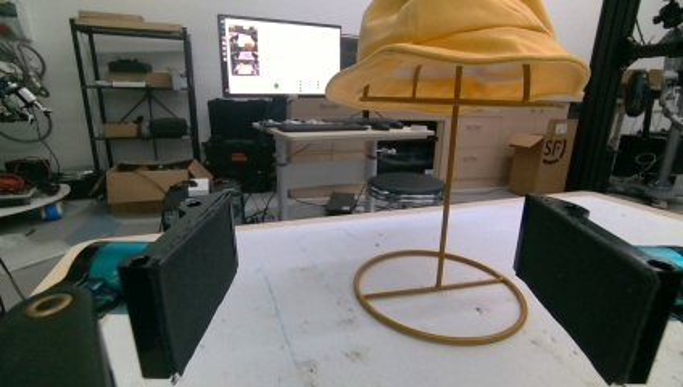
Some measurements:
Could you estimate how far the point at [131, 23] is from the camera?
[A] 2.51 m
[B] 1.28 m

[A] 2.51 m

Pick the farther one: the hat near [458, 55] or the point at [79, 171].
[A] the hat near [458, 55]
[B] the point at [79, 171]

[B] the point at [79, 171]

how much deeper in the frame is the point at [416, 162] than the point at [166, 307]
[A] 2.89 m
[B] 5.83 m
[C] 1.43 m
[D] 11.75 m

[A] 2.89 m

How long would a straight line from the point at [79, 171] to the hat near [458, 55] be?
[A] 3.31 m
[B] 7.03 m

[A] 3.31 m

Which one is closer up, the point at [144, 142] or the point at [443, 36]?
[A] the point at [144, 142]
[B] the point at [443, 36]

[B] the point at [443, 36]

